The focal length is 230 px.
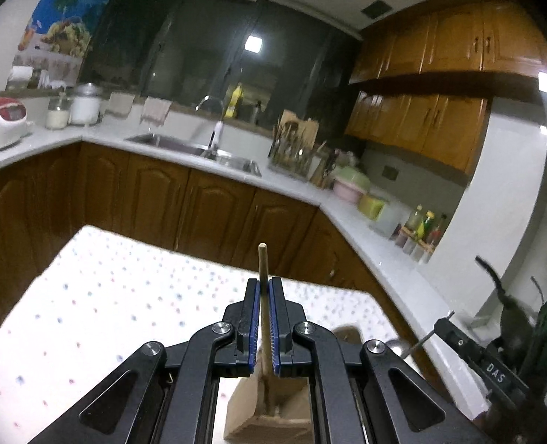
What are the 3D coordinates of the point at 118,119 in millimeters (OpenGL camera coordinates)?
(-1161, 791, -1298)

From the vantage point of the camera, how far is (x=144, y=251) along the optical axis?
0.427 metres

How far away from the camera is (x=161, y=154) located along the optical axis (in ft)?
3.297

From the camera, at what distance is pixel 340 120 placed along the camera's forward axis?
1.753 m

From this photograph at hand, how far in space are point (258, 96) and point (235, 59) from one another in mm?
380

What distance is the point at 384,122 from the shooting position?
48.33 inches

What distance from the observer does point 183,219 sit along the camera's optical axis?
3.865ft

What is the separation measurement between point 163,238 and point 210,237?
279 millimetres

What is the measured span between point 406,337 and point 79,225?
1.717 m

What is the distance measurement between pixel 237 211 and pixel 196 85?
3.668 ft

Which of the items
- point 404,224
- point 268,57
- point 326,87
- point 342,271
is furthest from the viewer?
point 326,87

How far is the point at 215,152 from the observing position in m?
1.445

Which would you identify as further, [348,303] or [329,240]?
[329,240]

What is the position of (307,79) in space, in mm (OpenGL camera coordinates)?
(290, 1167, -1592)

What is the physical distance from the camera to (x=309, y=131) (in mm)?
1486

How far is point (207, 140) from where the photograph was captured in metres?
1.511

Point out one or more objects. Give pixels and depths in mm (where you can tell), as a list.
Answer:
- wooden holder (269,419): 135 mm
- wooden stick (262,265)
- tablecloth (107,291): 293 mm

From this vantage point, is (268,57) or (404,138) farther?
(268,57)
